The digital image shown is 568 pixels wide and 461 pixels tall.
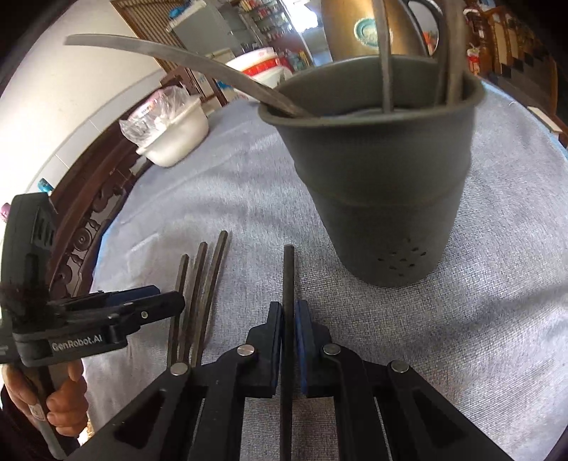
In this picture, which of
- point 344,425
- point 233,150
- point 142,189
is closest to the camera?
point 344,425

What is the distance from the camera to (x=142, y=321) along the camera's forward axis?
4.62 inches

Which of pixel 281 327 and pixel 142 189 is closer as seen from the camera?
pixel 281 327

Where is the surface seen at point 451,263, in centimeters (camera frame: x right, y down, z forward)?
(9.6, 0.8, 10.2)

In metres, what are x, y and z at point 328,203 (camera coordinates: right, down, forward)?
(0.015, -0.018, 0.079)

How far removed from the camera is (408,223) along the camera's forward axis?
0.222 feet

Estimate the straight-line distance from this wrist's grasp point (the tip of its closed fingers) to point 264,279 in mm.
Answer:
32

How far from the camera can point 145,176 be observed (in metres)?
0.47

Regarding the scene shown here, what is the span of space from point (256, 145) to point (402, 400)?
296 millimetres

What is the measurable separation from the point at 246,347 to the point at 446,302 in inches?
4.11

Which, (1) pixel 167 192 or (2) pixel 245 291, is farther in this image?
(1) pixel 167 192

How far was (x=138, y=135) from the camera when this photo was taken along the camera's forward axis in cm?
32.0

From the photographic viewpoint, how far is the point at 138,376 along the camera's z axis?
149mm

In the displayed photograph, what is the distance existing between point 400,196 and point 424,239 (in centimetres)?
2.9

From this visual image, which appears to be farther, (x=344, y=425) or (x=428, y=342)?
(x=428, y=342)

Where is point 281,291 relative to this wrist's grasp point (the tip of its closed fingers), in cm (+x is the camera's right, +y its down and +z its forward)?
(-0.5, -1.0, 1.2)

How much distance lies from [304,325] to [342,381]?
3.8 cm

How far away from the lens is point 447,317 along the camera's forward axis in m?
0.09

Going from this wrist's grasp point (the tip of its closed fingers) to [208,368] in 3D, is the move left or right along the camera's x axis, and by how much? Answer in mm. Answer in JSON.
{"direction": "left", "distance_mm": 31}

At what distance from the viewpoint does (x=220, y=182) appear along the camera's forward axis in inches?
9.79

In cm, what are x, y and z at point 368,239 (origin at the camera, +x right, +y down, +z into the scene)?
(3.2, -0.4, 8.3)

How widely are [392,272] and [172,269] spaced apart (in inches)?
7.87

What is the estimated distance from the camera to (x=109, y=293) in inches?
6.06

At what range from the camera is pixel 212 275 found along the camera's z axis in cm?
16.7

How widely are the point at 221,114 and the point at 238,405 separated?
1.928ft

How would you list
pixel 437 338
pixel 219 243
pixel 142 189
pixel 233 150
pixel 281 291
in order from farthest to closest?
1. pixel 142 189
2. pixel 233 150
3. pixel 219 243
4. pixel 281 291
5. pixel 437 338

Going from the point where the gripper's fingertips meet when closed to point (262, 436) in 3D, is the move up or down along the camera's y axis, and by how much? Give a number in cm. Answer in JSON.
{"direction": "down", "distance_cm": 7.3}
